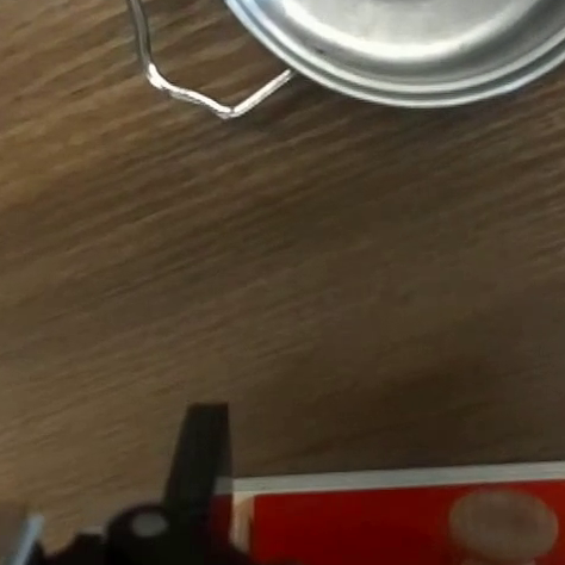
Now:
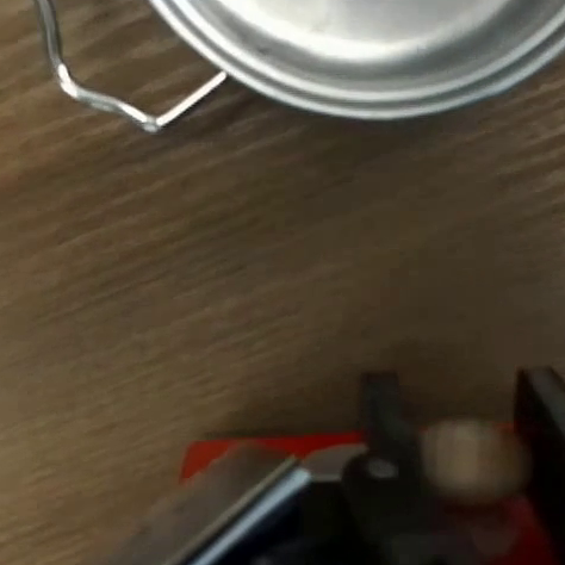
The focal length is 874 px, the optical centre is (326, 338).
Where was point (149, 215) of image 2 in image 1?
[213, 196]
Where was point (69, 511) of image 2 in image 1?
[134, 466]
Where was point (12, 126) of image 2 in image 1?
[95, 118]
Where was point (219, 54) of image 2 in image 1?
[286, 52]
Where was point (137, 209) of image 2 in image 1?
[202, 191]
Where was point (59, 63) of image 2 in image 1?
[147, 59]
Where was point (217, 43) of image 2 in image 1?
[284, 43]
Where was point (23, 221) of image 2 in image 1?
[101, 202]
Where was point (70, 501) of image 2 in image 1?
[135, 456]
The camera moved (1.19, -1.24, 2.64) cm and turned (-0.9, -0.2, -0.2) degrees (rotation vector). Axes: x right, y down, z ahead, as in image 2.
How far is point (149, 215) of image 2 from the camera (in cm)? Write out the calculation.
Same point in image 1: (213, 196)
Lens distortion: small
Without the rotation = (213, 196) rotated by (0.9, 0.2, 0.2) degrees = (216, 182)
Disparity in x = 216 - 149 = 67 px
Pixels from centre = 216 - 326 = -110 px
Depth = (focal length × move right - pixels from centre × move ahead) / disparity = (874 × 1.19 - (-110) × 2.64) / 67 = (1040.06 - (-290.4)) / 67 = 1330.46 / 67 = 19.9 cm
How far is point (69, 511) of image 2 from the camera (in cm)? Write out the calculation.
Same point in image 1: (134, 466)
Lens distortion: small
Without the rotation = (134, 466) rotated by (0.9, 0.2, 0.2) degrees = (137, 451)
Disparity in x = 137 - 69 = 68 px
Pixels from centre = 137 - 326 = -189 px
Depth = (focal length × move right - pixels from centre × move ahead) / disparity = (874 × 1.19 - (-189) × 2.64) / 68 = (1040.06 - (-498.96)) / 68 = 1539.02 / 68 = 22.6 cm
